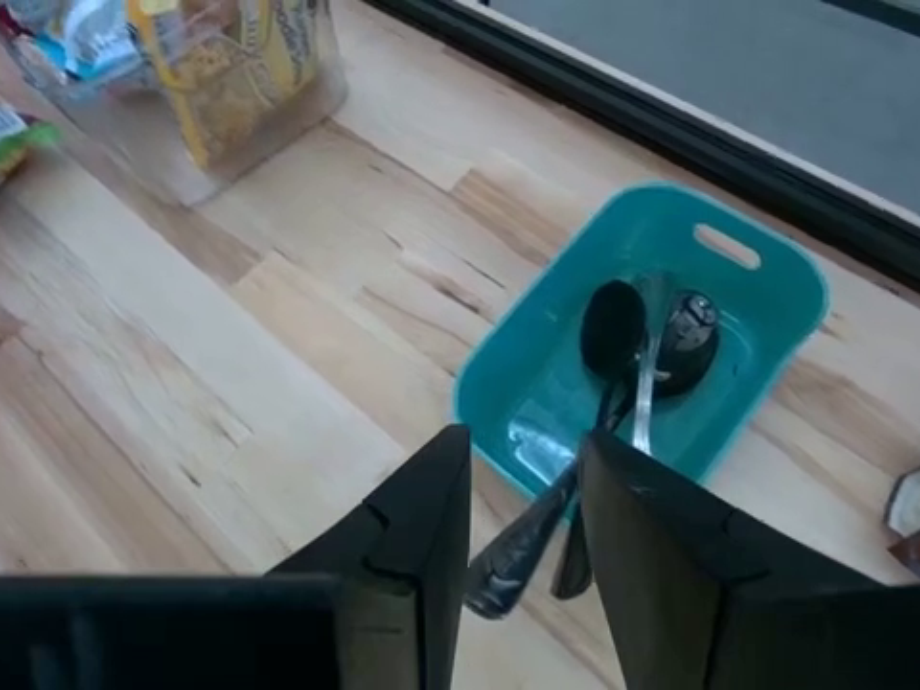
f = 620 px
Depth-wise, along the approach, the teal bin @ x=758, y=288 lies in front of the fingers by 7.3 in.
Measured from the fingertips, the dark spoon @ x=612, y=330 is 7.8 in away.
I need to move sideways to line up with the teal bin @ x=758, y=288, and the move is 4.9 in right.
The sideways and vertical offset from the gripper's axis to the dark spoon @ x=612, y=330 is 2.2 in right and 1.6 in down.
